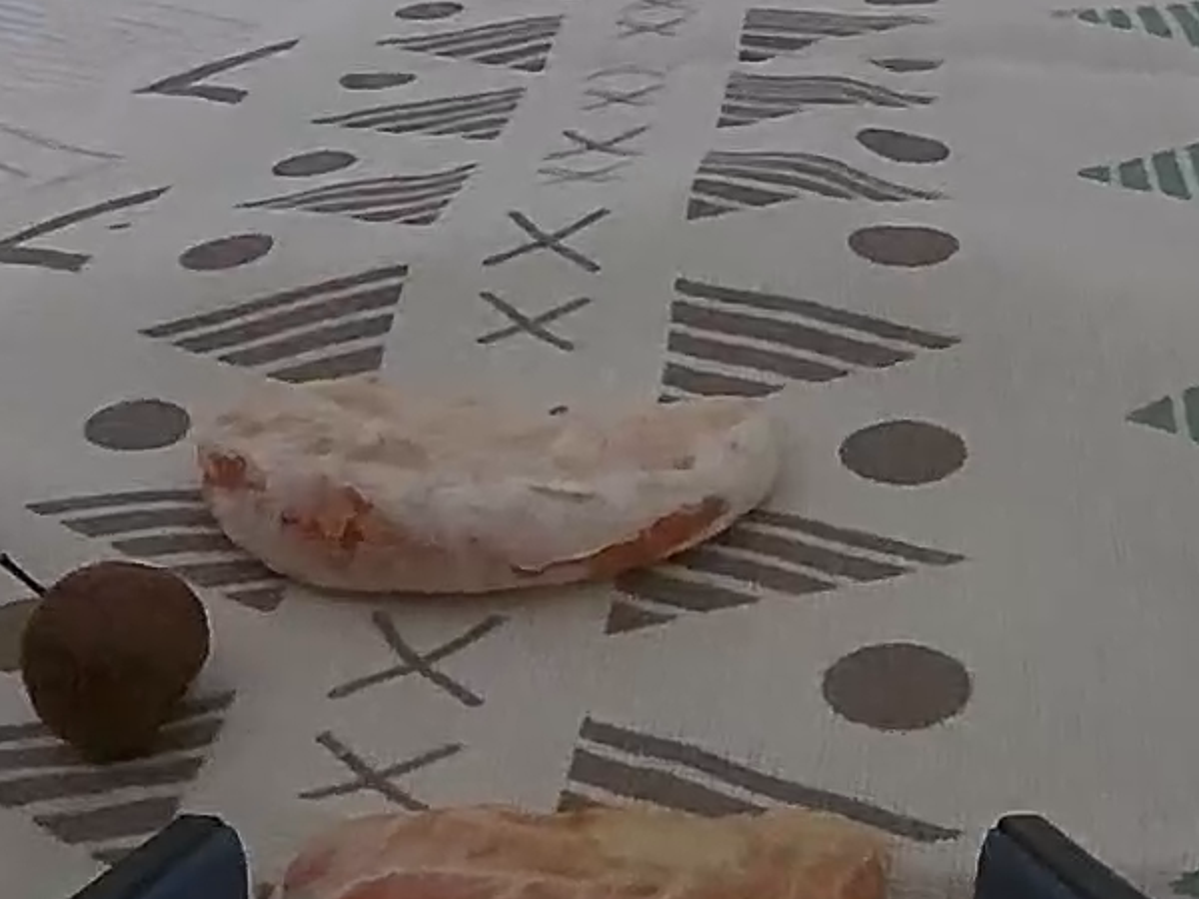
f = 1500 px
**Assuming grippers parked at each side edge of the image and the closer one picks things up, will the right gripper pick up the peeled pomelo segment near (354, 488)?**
No.

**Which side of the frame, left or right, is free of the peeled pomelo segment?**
Right.

